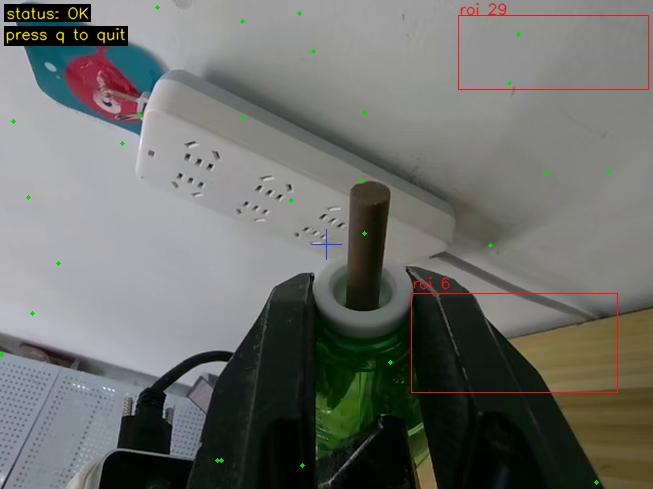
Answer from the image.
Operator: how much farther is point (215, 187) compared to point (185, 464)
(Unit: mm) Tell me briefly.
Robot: Something like 82 millimetres.
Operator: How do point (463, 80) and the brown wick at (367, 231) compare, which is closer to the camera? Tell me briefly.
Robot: The brown wick at (367, 231).
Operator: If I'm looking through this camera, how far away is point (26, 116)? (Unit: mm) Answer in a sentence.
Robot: I'd estimate 263 millimetres.
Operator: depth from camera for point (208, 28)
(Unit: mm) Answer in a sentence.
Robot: That's 189 millimetres.
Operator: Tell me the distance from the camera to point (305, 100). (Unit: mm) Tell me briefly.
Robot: Maybe 216 millimetres.
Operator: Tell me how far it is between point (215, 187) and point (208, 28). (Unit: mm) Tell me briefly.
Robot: Somewhere around 84 millimetres.
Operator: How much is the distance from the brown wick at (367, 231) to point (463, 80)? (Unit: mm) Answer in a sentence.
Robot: The distance is about 138 millimetres.
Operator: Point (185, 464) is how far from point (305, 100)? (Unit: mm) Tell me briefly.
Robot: About 171 millimetres apart.
